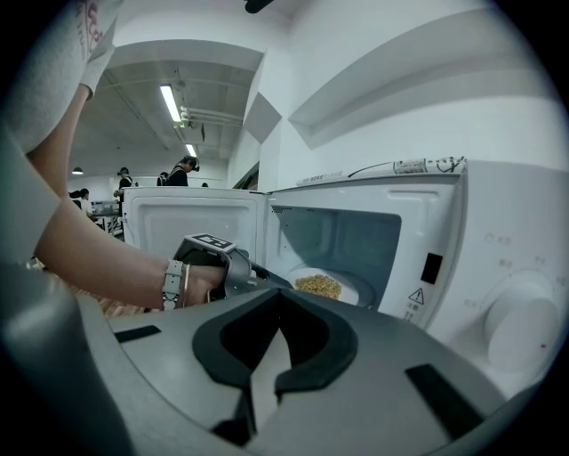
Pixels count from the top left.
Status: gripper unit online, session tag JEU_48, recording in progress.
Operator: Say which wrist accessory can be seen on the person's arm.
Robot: A light-coloured band, like a watch strap, is on the wrist.
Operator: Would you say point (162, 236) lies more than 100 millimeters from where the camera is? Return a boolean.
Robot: true
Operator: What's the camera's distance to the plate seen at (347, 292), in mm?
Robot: roughly 247 millimeters
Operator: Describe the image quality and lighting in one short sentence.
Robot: The image is a bit soft with strong fisheye distortion and dark corners, and the room is lit by overhead lights.
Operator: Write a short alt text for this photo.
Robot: Fisheye view of a person's arm reaching toward an open white microwave with a plate of yellowish food inside.
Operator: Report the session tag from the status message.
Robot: JEU_48
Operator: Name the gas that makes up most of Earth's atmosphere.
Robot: Nitrogen
